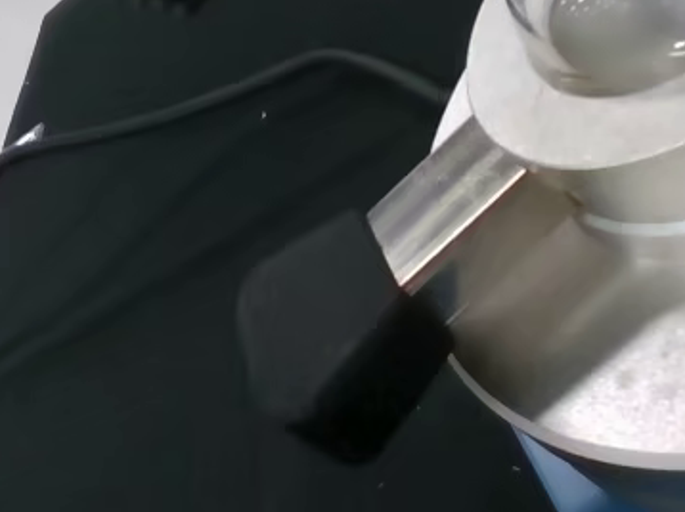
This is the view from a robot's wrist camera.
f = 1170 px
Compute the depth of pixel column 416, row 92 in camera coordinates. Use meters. 0.428 meters
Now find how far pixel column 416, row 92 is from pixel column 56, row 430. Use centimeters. 18.9 centimeters
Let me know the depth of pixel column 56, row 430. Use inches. 18.2 inches
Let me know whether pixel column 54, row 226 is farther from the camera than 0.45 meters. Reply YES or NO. YES
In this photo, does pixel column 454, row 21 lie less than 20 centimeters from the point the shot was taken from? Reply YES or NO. NO
